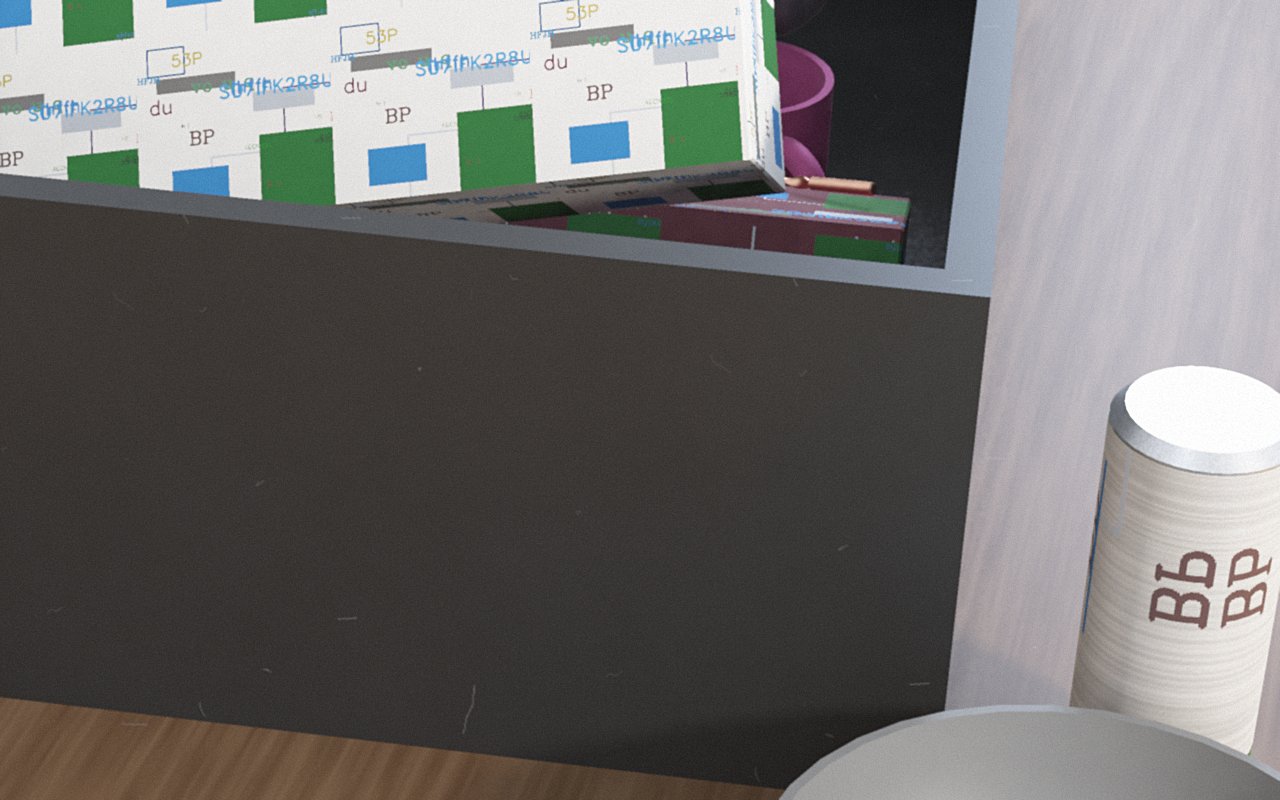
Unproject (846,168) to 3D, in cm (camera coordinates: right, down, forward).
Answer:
(8.2, -9.2, 128.9)

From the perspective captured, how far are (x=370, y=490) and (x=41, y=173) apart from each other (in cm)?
19.1

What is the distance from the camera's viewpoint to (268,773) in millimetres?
947

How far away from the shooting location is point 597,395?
890 millimetres

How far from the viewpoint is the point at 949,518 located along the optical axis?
35.24 inches

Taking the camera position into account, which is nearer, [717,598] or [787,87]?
[717,598]

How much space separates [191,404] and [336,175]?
12.8 centimetres

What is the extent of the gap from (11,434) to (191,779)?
0.113 m

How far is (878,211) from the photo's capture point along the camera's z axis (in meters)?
1.088

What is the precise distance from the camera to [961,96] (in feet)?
4.427

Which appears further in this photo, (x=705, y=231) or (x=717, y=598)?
(x=705, y=231)

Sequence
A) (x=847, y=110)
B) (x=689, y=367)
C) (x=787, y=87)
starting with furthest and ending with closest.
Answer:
(x=847, y=110) > (x=787, y=87) > (x=689, y=367)

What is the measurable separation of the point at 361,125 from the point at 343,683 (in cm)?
17.8

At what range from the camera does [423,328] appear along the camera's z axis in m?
0.887

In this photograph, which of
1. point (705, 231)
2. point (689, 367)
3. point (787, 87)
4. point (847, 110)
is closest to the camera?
point (689, 367)

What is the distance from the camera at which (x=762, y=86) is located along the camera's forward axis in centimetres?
100.9

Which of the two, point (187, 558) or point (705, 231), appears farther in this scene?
point (705, 231)

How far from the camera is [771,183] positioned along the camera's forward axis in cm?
101.7

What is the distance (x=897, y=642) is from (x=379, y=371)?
0.165m

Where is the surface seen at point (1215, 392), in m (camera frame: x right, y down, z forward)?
(0.158, -0.002, 0.892)

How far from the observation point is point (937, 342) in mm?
867

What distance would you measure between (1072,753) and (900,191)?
0.420m

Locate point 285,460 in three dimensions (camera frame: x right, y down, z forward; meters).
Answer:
(-0.100, 0.017, 0.915)
